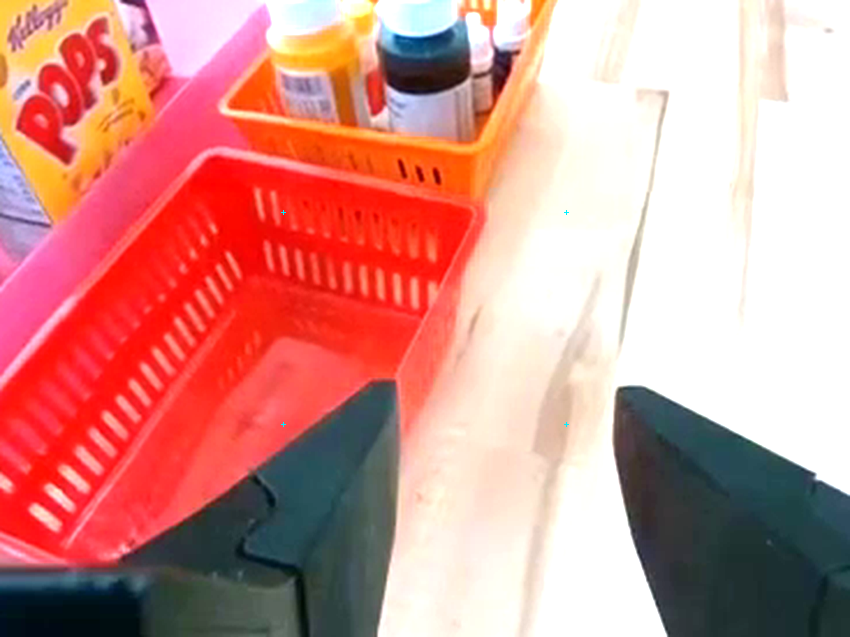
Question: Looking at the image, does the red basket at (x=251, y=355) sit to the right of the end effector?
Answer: No

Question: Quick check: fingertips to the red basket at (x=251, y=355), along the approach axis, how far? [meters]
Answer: 0.163 m

